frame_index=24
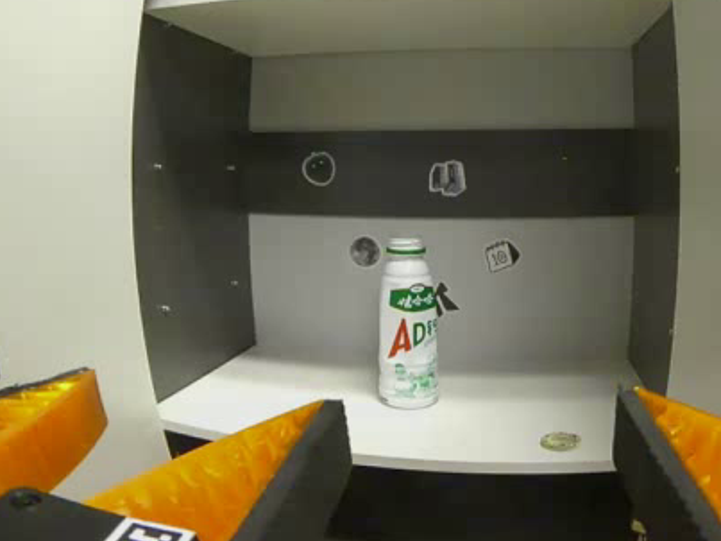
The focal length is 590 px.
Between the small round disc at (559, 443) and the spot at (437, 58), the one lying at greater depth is the spot at (437, 58).
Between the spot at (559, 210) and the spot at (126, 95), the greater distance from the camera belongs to the spot at (559, 210).
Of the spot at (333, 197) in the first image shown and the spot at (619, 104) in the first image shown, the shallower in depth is the spot at (619, 104) in the first image shown.
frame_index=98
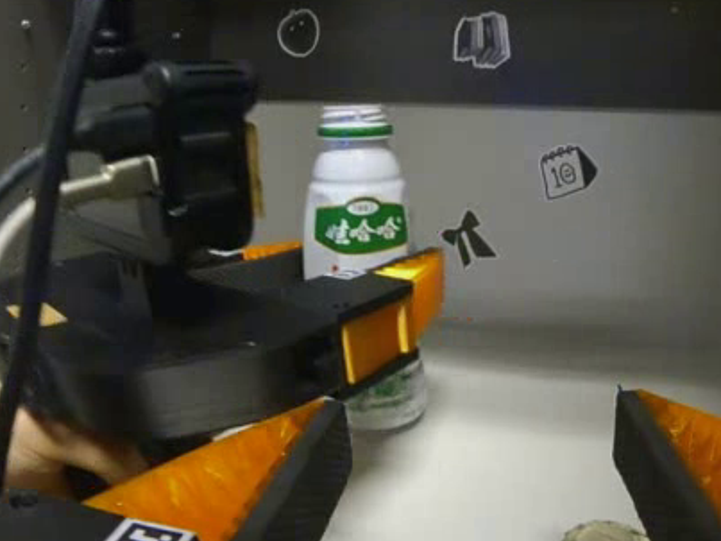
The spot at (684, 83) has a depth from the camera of 12.2 in.
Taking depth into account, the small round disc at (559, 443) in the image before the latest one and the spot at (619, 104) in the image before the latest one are 17.0 in apart.
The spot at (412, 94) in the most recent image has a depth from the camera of 15.8 in.
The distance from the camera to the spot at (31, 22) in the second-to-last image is 12.8 in.
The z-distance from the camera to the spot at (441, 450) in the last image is 12.5 in.
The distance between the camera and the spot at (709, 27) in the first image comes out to 10.9 in.
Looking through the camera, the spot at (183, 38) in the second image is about 17.6 in away.
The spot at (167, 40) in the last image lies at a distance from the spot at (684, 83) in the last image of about 16.1 in.
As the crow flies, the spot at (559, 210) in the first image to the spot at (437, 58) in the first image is 10.0 in.
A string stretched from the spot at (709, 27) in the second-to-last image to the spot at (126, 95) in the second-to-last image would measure 18.2 in.
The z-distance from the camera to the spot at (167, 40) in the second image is 17.0 in.
